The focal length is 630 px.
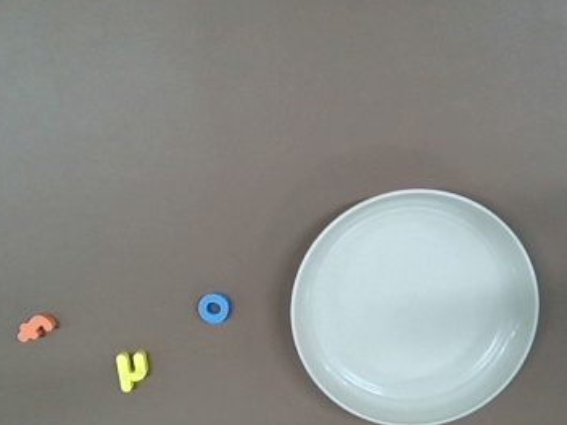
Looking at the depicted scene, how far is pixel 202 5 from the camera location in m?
0.487

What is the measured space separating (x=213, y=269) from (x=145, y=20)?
7.93 inches

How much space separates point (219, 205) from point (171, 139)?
0.064 meters

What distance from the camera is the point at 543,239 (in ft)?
1.629

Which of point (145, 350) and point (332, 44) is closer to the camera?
point (332, 44)

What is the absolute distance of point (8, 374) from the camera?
1.766 feet

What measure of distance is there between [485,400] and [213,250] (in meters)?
0.255

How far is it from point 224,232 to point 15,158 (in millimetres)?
176

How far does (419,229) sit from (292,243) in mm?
104

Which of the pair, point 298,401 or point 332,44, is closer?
point 332,44

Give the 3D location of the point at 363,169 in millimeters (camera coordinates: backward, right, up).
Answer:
(-497, 64, 34)

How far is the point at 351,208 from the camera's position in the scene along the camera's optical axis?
1.561ft

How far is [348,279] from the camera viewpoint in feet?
1.662

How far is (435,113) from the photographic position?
19.21 inches

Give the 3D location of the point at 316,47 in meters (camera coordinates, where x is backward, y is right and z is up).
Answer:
(-0.486, 0.026, 0.127)

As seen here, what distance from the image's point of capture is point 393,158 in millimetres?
495

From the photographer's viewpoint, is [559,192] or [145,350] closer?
[559,192]

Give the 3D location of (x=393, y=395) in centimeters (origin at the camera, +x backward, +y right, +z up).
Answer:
(-51.4, 9.3, -15.4)

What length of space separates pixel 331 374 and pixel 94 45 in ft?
1.053

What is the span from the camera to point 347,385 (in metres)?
0.511

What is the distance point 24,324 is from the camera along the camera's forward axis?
1.724 feet
